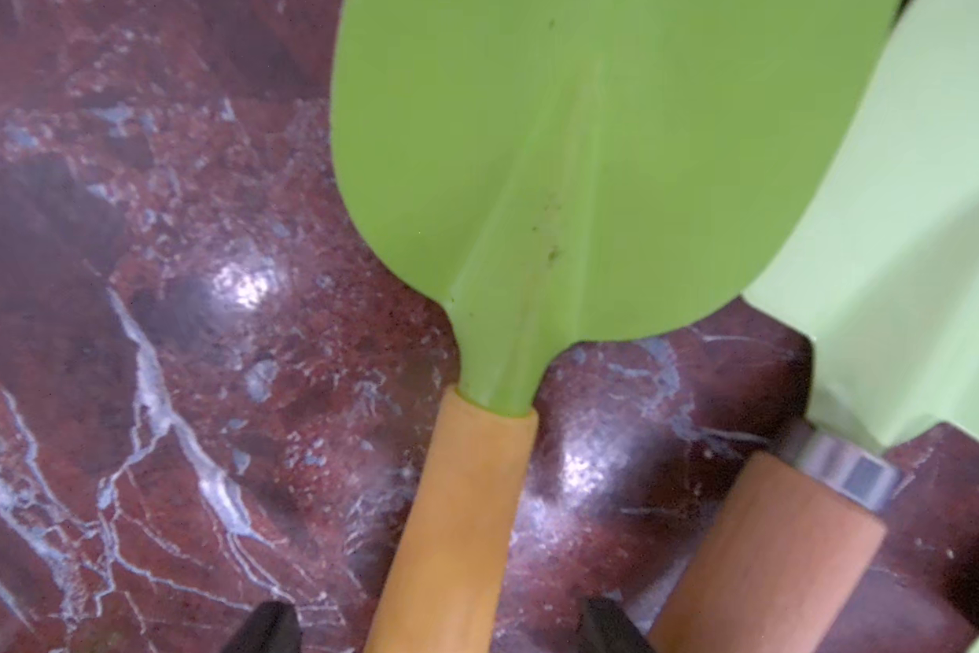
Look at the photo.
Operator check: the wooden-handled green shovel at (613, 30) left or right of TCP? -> It's right for the wooden-handled green shovel at (613, 30).
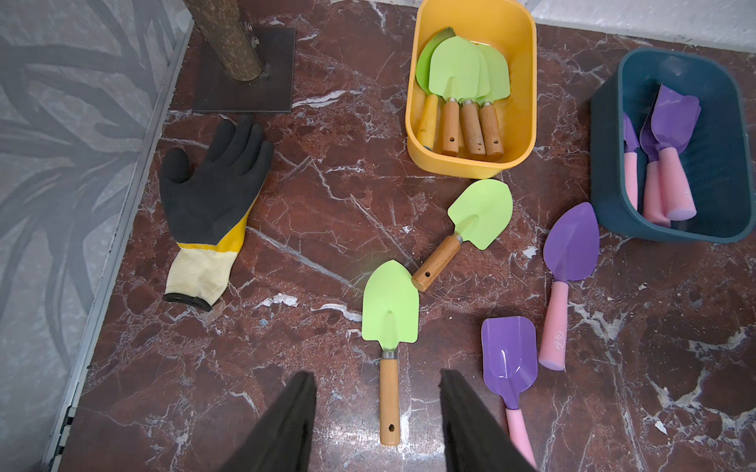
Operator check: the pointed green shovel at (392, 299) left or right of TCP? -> It's right for the pointed green shovel at (392, 299).
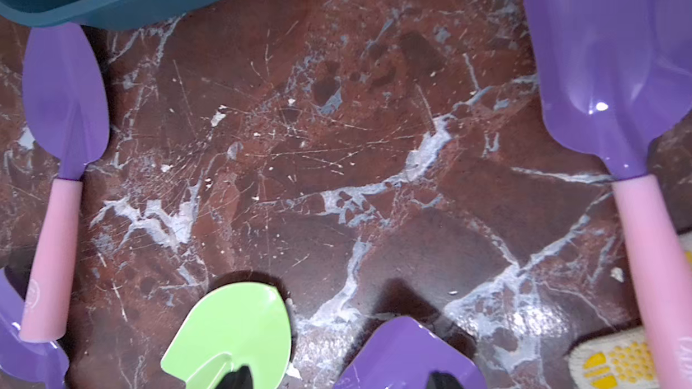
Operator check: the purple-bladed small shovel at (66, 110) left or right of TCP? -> It's left for the purple-bladed small shovel at (66, 110).
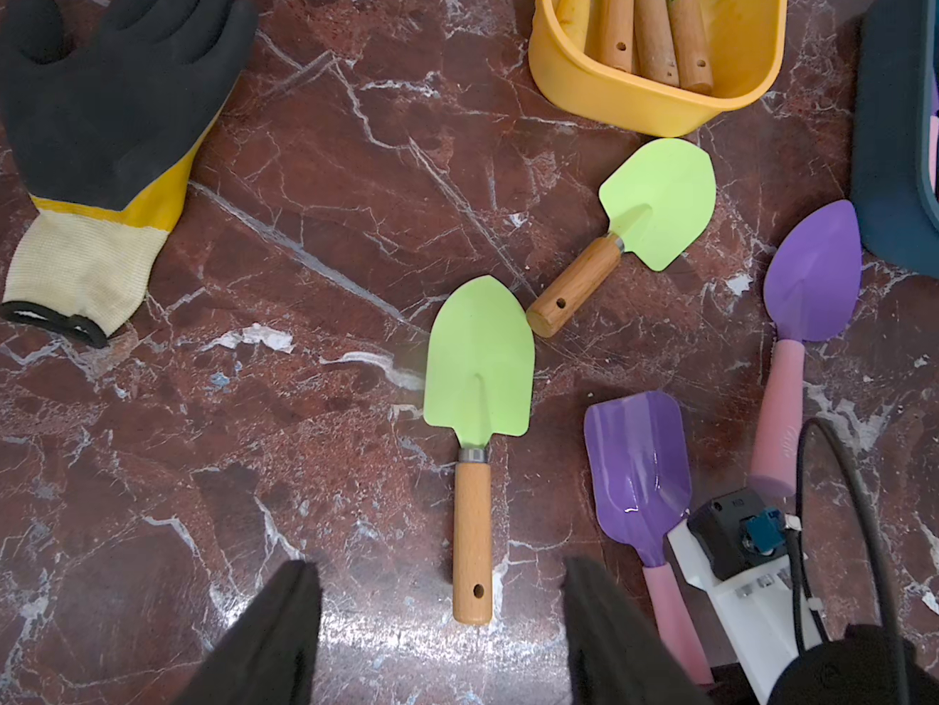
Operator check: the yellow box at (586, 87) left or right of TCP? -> It's right for the yellow box at (586, 87).
